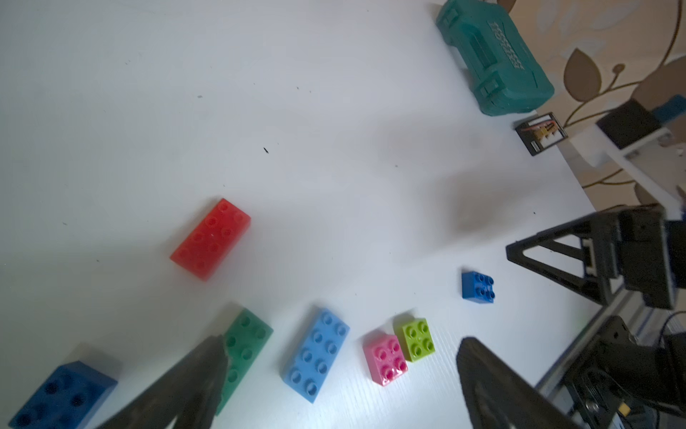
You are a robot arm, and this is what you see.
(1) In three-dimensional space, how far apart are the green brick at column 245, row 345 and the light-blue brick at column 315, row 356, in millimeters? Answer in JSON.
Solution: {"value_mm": 59}
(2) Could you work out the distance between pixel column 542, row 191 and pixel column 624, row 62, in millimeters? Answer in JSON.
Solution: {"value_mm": 300}
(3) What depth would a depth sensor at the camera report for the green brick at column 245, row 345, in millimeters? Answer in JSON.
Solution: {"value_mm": 189}
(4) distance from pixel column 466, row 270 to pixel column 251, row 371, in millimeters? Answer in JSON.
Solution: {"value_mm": 278}
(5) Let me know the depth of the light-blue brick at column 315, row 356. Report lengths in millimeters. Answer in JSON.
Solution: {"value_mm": 207}
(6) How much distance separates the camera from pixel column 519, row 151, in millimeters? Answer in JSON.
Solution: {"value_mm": 467}
